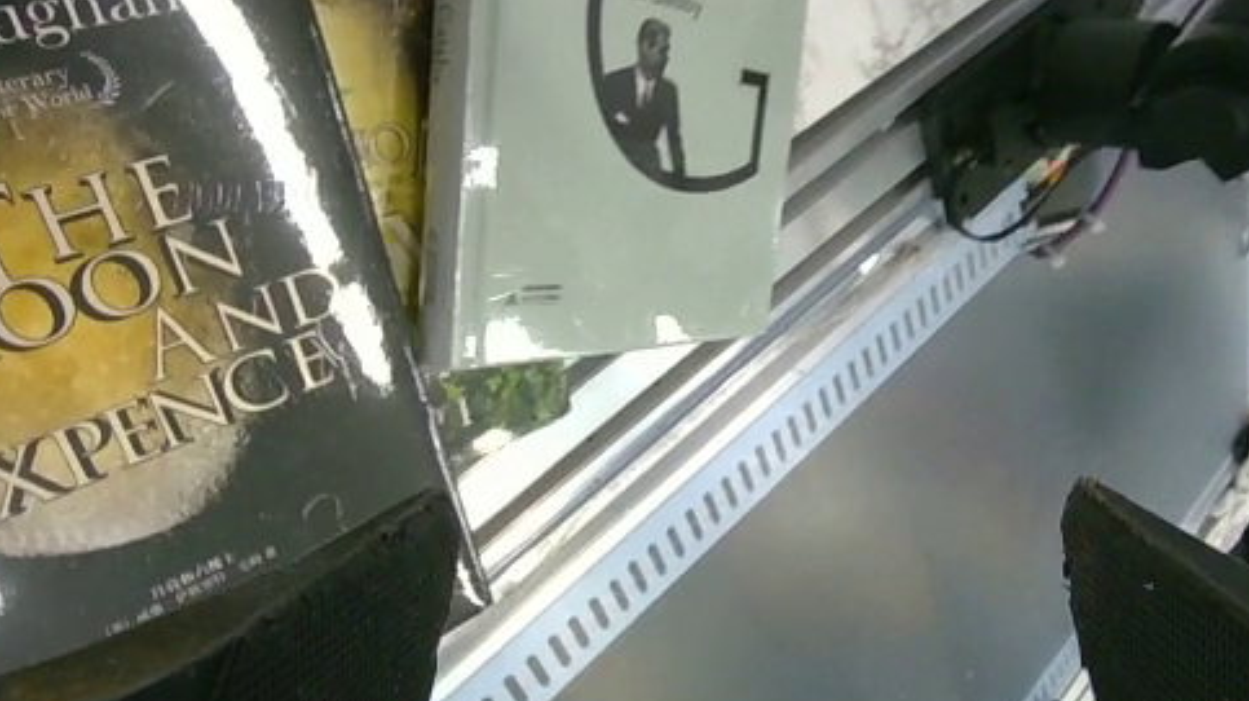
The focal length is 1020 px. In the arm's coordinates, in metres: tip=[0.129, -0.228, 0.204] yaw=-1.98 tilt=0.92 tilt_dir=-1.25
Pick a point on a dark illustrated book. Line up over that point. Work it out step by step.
Dark illustrated book: at (171, 386)
Going straight down, the gripper lands at: (312, 299)
Gap right in the picture ≈ -0.036 m
Gap up in the picture ≈ -0.016 m
Picture right, in the arm's axes = (cos(yaw), sin(yaw)) = (cos(-1.98), sin(-1.98)) = (-0.398, -0.917)
Picture up, in the arm's axes = (-sin(yaw), cos(yaw)) = (0.917, -0.398)
Move = gap right × picture right + gap up × picture up = -0.036 × (-0.398, -0.917) + (-0.016) × (0.917, -0.398) = (0.000, 0.039) m
Target = tip + move = (0.129, -0.228) + (0.000, 0.039) = (0.129, -0.189) m
Length of the move = √(0.000² + 0.039²) = 0.039 m
Lined up before the move (within 0.02 m)? 0.039 ≥ 0.02, so no
